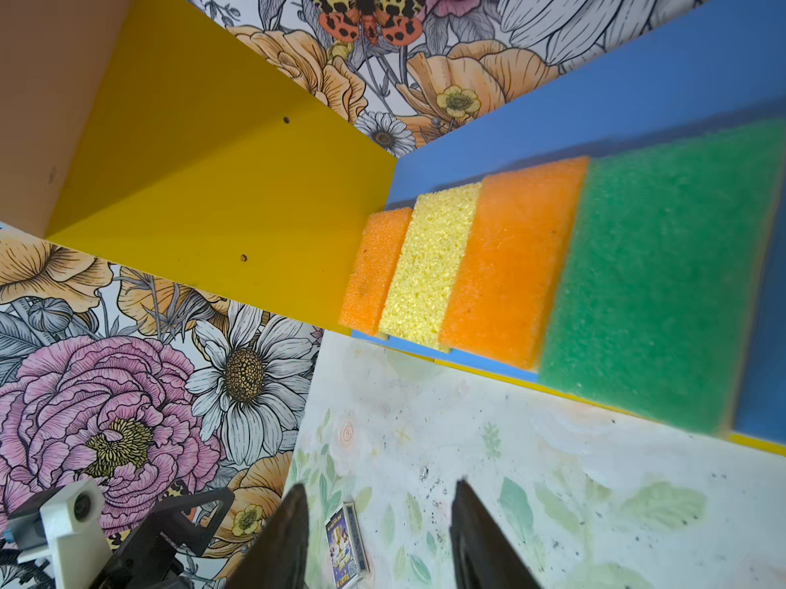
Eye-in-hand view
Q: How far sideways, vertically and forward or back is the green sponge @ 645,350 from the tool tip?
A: 11.6cm right, 1.0cm up, 5.6cm forward.
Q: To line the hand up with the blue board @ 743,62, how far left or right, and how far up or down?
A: 17.2cm right, 11.6cm up.
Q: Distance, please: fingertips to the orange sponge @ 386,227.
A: 26.2cm.
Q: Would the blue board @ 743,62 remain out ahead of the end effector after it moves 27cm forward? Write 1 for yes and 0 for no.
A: 0
